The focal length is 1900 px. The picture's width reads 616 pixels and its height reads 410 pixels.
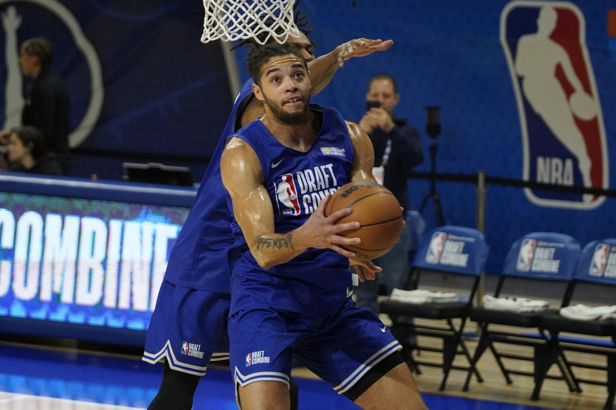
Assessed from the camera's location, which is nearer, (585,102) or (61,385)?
(61,385)

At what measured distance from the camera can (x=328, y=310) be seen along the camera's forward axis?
802 centimetres

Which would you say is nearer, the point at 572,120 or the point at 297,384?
the point at 297,384

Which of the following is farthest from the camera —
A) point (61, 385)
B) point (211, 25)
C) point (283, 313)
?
point (61, 385)

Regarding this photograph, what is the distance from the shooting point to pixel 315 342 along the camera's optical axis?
8.22 metres

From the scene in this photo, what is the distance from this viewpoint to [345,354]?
8.05 metres

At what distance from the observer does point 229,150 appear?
8.02 metres

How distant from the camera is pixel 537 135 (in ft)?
76.4

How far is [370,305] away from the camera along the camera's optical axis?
1510 cm

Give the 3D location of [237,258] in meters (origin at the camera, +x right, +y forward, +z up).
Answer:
(-0.31, 8.44, -0.24)

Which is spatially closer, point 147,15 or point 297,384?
point 297,384

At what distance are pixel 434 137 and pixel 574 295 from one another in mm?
2445

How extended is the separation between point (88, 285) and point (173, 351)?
566 centimetres

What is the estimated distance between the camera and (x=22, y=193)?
48.6 ft

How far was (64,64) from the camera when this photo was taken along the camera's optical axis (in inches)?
1054

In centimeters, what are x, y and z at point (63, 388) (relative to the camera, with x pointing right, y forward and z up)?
(-167, 1295, -125)

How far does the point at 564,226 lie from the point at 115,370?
33.3ft

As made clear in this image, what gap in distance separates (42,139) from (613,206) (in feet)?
26.4

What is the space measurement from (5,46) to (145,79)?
217 cm

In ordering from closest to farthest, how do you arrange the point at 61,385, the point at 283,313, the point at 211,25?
1. the point at 283,313
2. the point at 211,25
3. the point at 61,385

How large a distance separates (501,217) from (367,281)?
8649 mm

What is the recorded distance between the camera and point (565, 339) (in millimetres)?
15187

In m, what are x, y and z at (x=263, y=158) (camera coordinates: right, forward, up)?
(-0.19, 7.96, 0.20)
